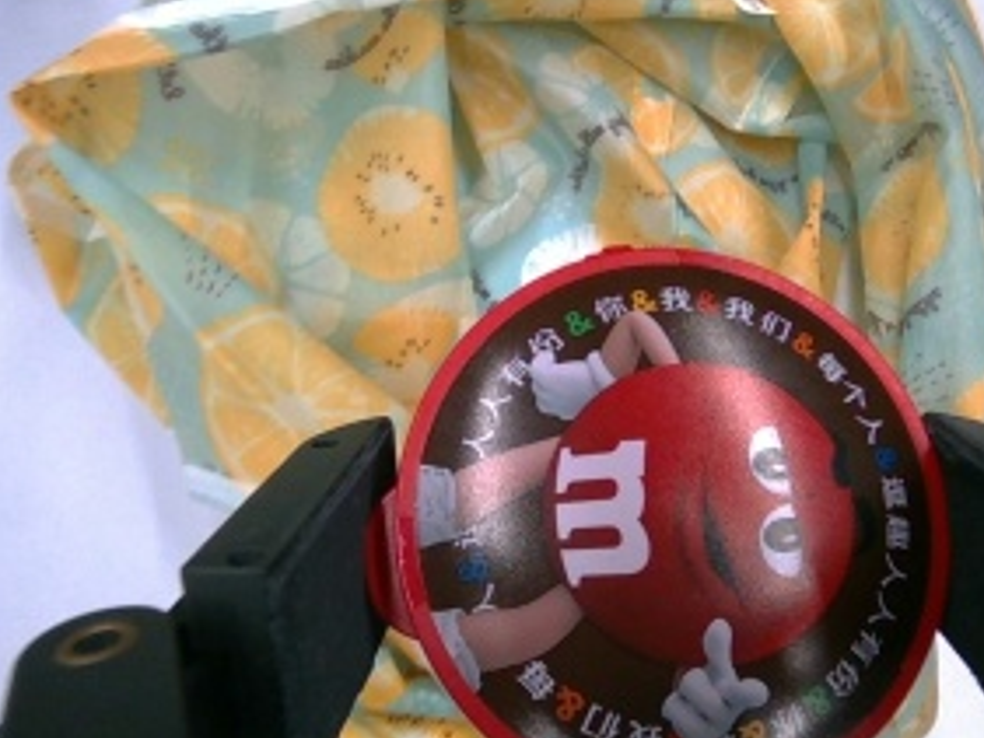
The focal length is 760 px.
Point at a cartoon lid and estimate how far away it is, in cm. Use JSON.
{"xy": [670, 526], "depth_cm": 8.4}
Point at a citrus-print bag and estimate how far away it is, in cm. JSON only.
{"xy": [316, 162], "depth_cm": 21.3}
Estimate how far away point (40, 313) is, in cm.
20.9
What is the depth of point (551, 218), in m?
0.24
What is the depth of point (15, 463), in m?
0.20
